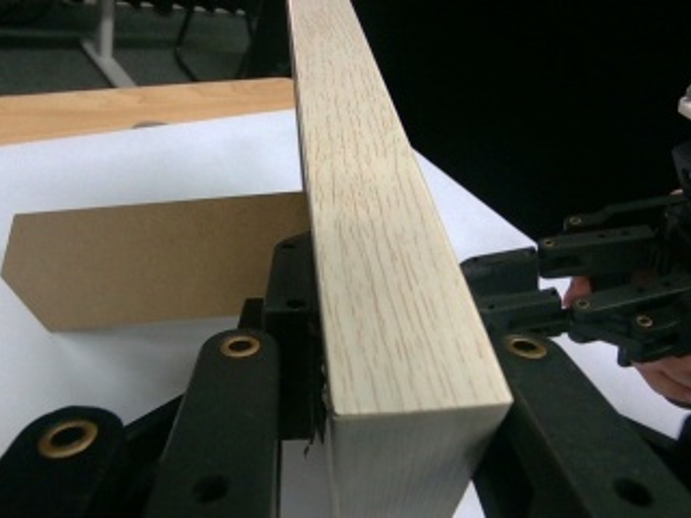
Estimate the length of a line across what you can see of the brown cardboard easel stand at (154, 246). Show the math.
Real size ~ 6.2 cm
Opposite edges: (151, 203), (161, 321)
Size in pixels = sqrt((161 - 151)**2 + (321 - 203)**2) = 118 px
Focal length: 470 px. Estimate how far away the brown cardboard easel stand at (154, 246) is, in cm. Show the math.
Distance = focal length * real size / size in pixels = 470 * 6.2 / 118 = 24.7 cm
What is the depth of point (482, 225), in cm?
47.0
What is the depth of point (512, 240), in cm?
46.9
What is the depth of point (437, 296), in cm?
7.3
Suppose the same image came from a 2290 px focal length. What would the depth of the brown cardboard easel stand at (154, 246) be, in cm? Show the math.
Distance = focal length * real size / size in pixels = 2290 * 6.2 / 118 = 120.3 cm
